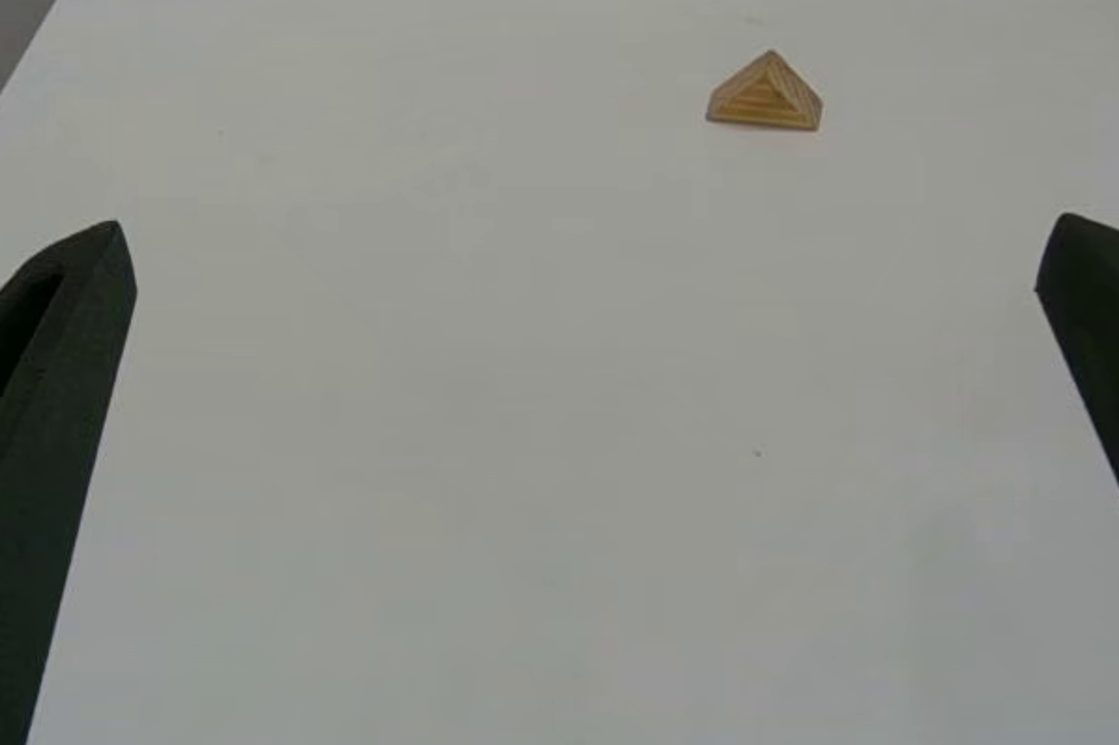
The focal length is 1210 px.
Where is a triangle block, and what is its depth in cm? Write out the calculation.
Location: (768, 98)
Edge pixels: (720, 84), (815, 93)
Apparent span = √((815 − 720)² + (93 − 84)²) = 95 px
True span ≈ 4.1 cm
Distance = focal length × true span ÷ apparent span = 1210 × 4.1 ÷ 95 = 52.2 cm
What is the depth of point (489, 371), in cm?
41.7
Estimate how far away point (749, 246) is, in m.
0.459
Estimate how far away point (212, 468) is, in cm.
39.0
